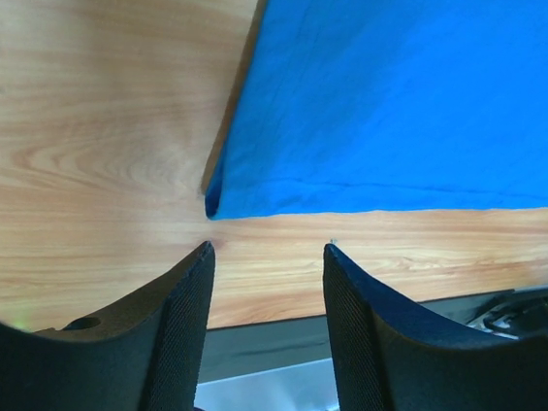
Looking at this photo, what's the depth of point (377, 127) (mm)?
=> Estimated at 167 mm.
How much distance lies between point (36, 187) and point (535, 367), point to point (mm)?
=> About 155 mm, straight-line.
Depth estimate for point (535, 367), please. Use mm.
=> It's roughly 35 mm from the lens.
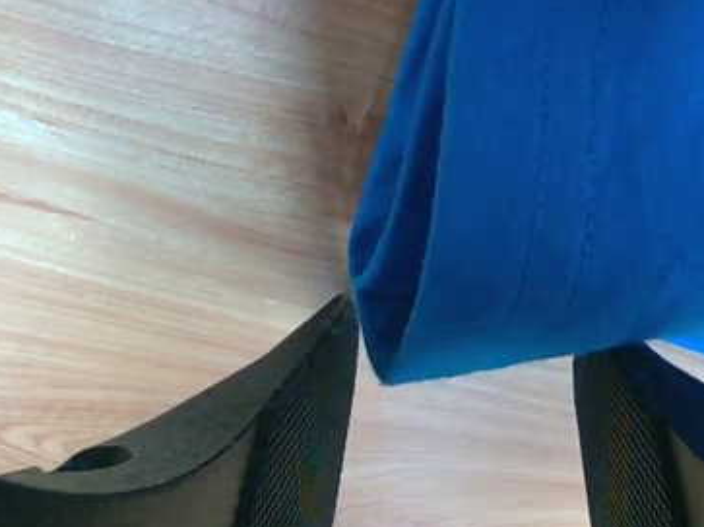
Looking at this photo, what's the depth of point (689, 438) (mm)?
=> Estimated at 79 mm.
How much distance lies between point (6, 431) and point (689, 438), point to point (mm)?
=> About 171 mm, straight-line.
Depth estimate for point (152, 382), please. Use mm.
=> It's roughly 180 mm from the lens.
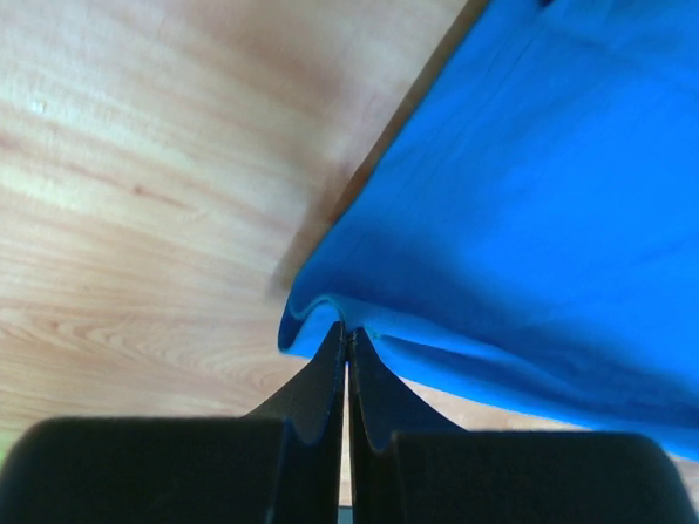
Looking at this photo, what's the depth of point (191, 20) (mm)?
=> Estimated at 118 mm.
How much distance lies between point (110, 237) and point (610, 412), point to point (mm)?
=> About 301 mm, straight-line.
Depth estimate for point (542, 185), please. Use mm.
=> It's roughly 168 mm from the lens.
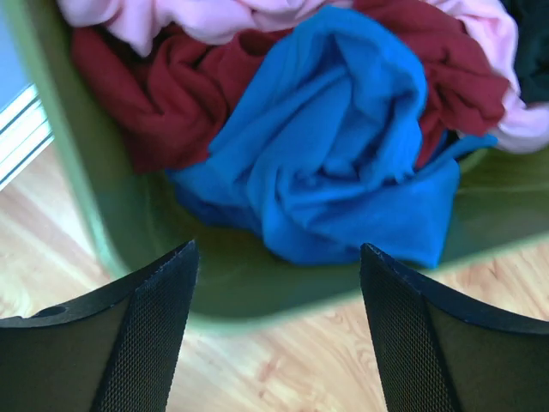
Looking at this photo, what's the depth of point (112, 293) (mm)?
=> Estimated at 89 mm.
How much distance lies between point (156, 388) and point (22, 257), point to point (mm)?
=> About 289 mm, straight-line.
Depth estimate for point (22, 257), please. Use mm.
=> It's roughly 308 mm from the lens.
